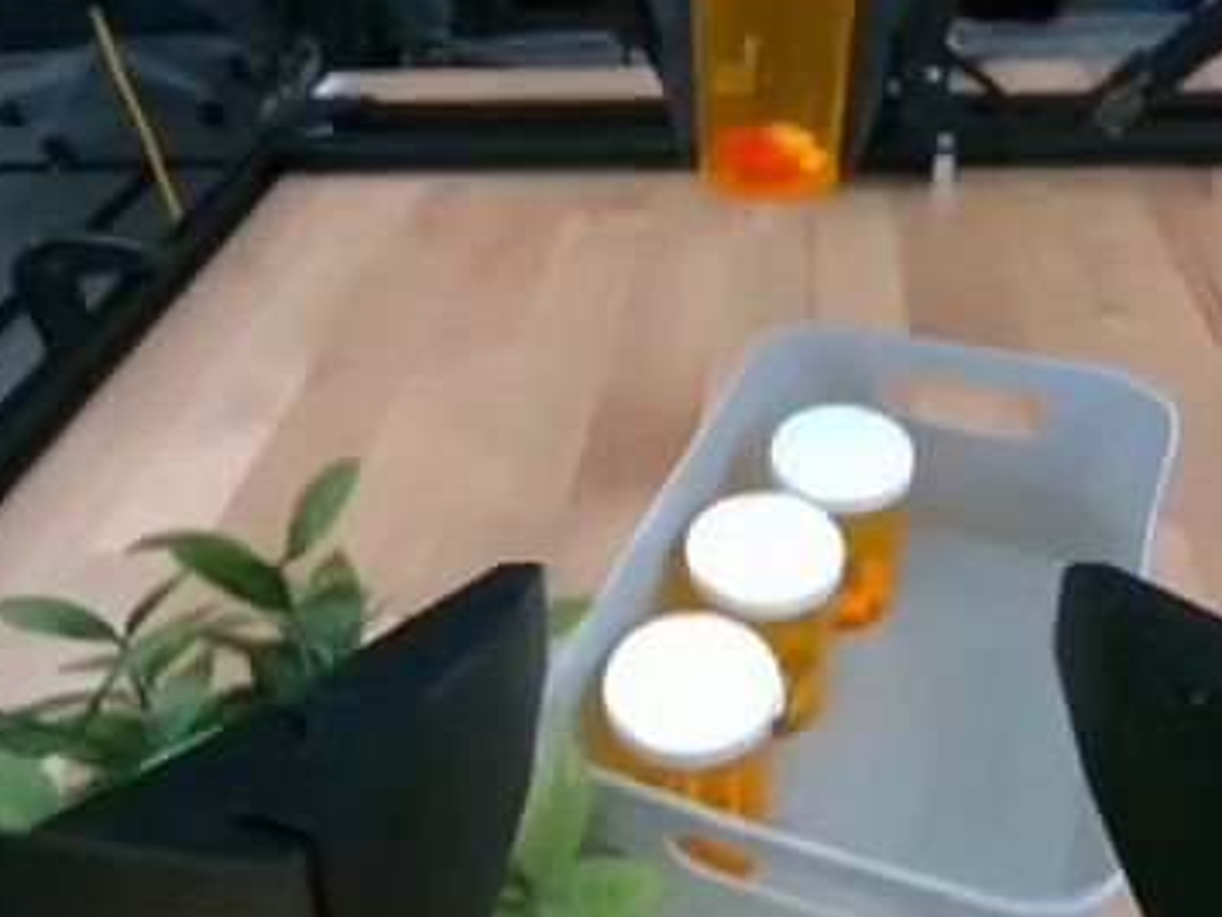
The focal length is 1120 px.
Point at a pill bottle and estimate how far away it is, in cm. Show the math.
Position in the image: (839, 451)
Edge pixels: (820, 407), (892, 578)
Apparent span = sqrt((892 - 820)**2 + (578 - 407)**2) = 186 px
True span ~ 6.0 cm
Depth = focal length * true span / apparent span = 1120 * 6.0 / 186 = 36.1 cm
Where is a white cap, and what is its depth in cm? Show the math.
Position in the image: (695, 695)
Edge pixels: (602, 692), (784, 692)
Apparent span = 784 - 602 = 182 px
True span ~ 4.3 cm
Depth = focal length * true span / apparent span = 1120 * 4.3 / 182 = 26.5 cm
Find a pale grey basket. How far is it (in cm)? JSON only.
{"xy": [921, 894], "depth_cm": 21.7}
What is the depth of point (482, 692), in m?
0.081
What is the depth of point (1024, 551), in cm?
38.4
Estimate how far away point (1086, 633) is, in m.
0.101
